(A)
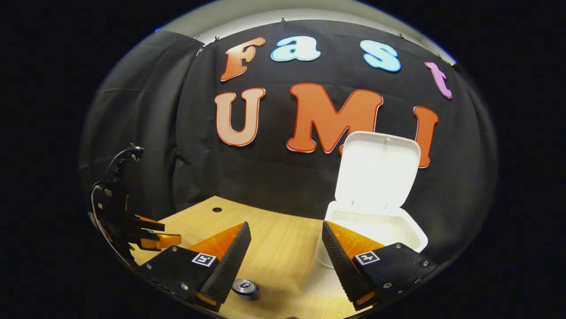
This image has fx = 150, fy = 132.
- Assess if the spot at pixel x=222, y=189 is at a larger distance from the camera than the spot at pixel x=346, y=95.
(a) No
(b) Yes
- b
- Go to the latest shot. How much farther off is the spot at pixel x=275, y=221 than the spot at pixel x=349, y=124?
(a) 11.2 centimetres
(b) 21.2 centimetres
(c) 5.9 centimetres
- a
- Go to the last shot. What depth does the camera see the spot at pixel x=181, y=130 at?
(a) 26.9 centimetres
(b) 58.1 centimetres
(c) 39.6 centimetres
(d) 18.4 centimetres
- b
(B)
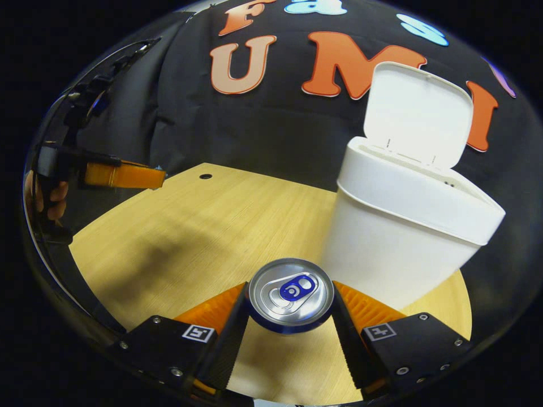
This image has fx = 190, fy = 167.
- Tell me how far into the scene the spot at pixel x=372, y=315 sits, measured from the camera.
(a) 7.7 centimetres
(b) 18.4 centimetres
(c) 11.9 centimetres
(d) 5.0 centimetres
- a
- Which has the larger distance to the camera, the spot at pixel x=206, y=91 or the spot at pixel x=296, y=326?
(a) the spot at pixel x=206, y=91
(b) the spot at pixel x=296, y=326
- a
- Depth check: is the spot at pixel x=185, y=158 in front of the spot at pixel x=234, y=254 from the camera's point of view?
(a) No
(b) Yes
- a
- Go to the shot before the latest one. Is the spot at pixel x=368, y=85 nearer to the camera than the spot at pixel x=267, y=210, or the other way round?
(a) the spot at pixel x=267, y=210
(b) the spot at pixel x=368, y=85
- b
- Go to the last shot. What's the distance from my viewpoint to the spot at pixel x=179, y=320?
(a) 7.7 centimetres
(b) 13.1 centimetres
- a
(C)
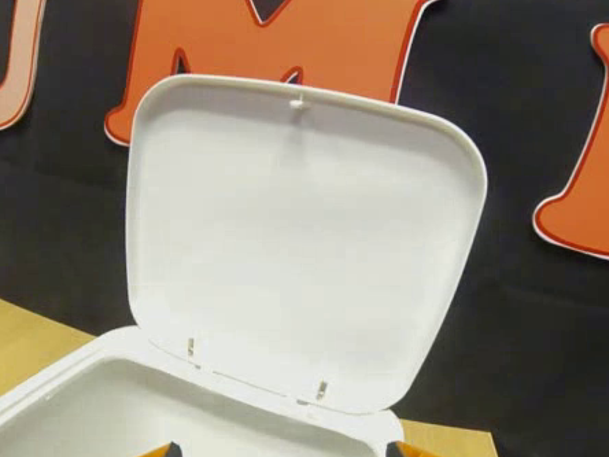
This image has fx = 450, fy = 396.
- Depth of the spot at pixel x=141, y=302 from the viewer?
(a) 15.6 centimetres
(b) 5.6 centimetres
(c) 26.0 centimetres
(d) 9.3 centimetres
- c
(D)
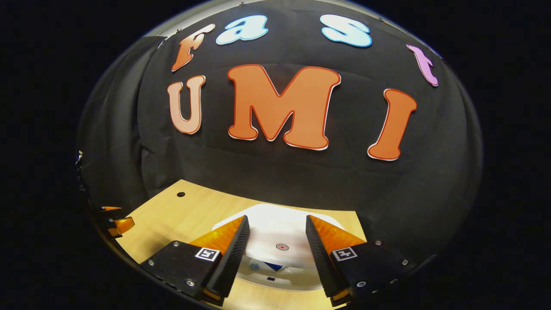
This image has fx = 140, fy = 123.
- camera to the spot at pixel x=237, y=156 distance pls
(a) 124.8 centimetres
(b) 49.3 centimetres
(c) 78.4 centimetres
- b
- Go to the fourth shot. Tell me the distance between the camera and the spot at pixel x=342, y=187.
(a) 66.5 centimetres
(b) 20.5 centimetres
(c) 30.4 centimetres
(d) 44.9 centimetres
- d
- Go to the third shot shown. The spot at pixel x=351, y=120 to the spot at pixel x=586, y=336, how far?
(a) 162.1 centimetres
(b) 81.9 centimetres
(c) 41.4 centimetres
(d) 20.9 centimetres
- c
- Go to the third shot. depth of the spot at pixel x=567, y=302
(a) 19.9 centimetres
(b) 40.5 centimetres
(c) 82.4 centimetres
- b
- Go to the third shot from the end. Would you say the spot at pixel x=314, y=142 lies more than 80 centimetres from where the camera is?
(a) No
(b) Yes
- a
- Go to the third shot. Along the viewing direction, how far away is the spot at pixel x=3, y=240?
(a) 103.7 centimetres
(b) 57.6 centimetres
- b
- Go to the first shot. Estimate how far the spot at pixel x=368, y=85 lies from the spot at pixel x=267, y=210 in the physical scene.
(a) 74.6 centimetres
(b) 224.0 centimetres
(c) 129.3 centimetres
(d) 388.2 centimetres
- a
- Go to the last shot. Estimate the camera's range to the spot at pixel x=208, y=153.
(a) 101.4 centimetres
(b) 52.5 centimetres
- b
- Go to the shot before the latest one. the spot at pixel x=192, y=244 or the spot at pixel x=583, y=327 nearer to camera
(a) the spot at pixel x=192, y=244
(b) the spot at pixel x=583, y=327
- a
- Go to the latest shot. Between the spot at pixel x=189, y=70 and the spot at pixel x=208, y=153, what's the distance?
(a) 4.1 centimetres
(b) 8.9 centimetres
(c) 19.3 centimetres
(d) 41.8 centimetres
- d
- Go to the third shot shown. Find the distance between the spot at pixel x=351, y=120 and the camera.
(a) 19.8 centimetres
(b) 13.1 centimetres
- a
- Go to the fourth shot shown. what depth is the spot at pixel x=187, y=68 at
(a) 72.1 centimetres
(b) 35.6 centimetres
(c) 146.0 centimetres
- b
